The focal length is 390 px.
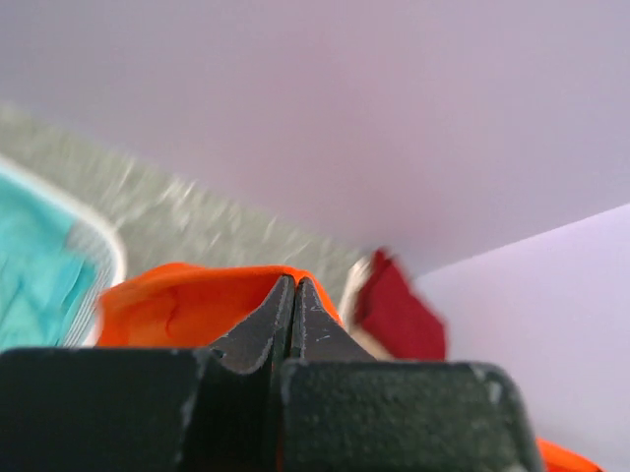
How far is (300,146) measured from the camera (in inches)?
24.20

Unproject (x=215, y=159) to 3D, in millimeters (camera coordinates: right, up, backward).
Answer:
(-162, 130, -633)

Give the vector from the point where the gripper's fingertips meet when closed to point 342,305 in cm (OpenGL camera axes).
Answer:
(6.7, -12.5, -67.6)

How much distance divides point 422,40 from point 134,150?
45.1cm

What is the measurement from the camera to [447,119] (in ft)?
1.880

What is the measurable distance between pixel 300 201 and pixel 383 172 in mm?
168

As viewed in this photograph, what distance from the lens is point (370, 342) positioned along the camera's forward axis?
76.5 cm

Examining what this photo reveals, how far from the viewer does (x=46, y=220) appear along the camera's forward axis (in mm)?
439

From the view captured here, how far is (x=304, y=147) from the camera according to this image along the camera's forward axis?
0.617 meters

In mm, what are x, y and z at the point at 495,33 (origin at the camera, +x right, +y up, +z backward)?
(216, 243, -452)

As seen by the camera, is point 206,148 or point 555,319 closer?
point 206,148

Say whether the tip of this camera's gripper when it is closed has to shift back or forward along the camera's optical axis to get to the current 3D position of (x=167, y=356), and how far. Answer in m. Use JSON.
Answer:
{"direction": "back", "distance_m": 0.116}

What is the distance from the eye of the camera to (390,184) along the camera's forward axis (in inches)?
27.93

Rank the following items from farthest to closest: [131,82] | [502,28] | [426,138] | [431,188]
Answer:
[431,188] → [426,138] → [131,82] → [502,28]

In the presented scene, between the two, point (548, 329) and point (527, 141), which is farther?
point (548, 329)

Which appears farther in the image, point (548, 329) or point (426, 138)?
point (548, 329)

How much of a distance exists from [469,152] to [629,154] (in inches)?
11.07

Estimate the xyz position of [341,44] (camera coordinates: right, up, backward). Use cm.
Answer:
(3.3, 23.4, -46.2)

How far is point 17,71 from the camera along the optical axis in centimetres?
47.7

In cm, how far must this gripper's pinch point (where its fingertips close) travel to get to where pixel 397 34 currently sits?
41.2

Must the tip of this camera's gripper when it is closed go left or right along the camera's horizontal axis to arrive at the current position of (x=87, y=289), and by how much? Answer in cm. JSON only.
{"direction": "left", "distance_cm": 26.8}

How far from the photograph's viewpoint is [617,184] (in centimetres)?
72.5

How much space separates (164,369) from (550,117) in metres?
0.681

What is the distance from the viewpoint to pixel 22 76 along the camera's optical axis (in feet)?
1.589

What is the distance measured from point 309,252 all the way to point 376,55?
447 millimetres

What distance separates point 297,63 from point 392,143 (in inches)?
8.19

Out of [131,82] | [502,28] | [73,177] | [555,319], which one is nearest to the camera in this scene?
[502,28]
